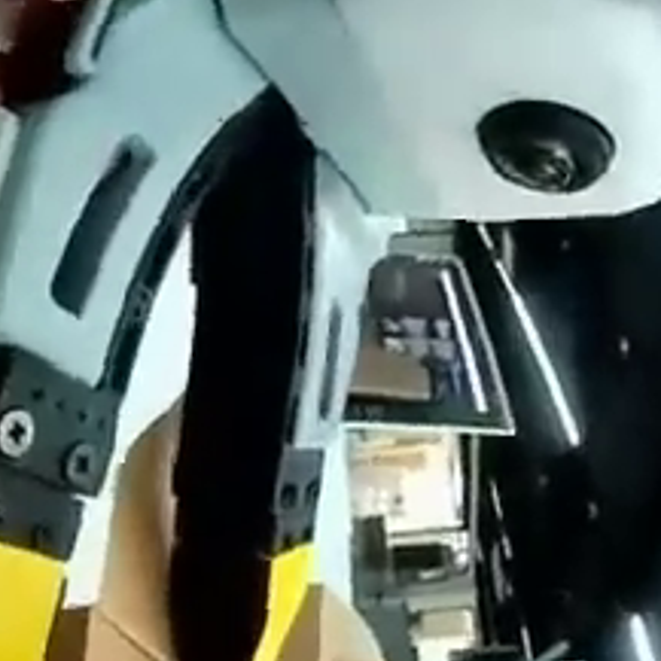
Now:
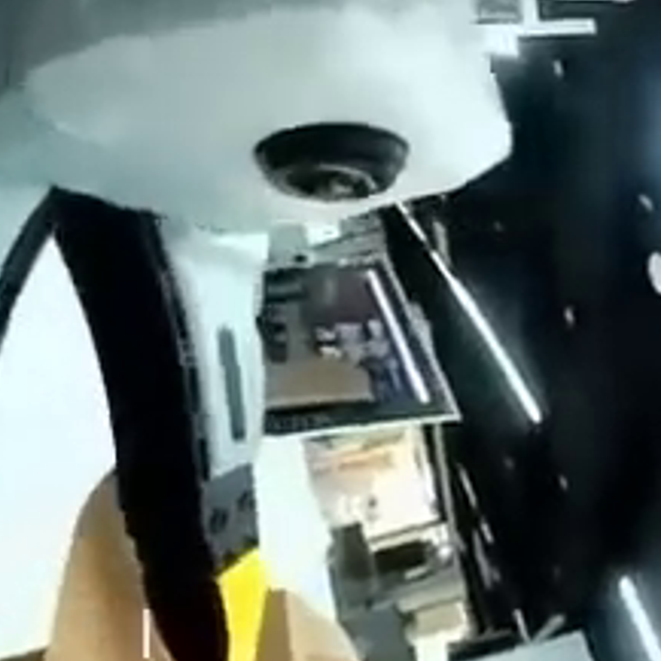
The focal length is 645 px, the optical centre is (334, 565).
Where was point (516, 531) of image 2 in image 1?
[537, 550]
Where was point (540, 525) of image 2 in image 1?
[563, 548]
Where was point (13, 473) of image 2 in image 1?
hidden
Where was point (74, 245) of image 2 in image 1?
moved
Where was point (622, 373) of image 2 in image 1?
out of view
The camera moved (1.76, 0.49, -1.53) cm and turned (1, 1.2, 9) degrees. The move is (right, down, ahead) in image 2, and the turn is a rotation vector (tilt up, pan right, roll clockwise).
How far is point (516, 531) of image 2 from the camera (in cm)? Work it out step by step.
Match in image 1: (537, 550)
Lens distortion: too large to triangulate
Depth ≈ 531.3 cm
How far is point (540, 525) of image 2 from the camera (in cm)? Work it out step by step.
Match in image 1: (563, 548)
Lens distortion: too large to triangulate
Depth ≈ 531.3 cm
